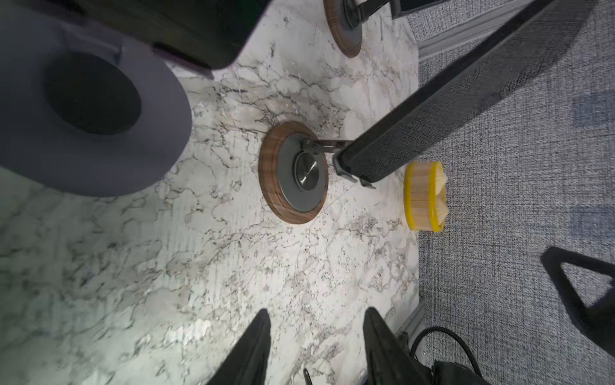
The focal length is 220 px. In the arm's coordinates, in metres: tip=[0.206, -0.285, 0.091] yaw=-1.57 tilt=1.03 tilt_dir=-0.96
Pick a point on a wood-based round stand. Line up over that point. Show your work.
Wood-based round stand: pixel (282, 130)
Going straight down, the gripper lands at: (213, 279)
Gap right in the image ≈ 0.056 m
Gap up in the image ≈ 0.109 m
Image right, in the arm's axes = (cos(yaw), sin(yaw)) = (cos(-1.57), sin(-1.57)) = (0.001, -1.000)
Image up, in the arm's axes = (-sin(yaw), cos(yaw)) = (1.000, 0.001)
Move = gap right × image right + gap up × image up = 0.056 × (0.001, -1.000) + 0.109 × (1.000, 0.001) = (0.109, -0.056) m
Target = tip + move = (0.206, -0.285) + (0.109, -0.056) = (0.315, -0.341) m
Length of the move = √(0.109² + (-0.056)²) = 0.123 m
Already lined up (within 0.02 m)? 0.123 ≥ 0.02, so no
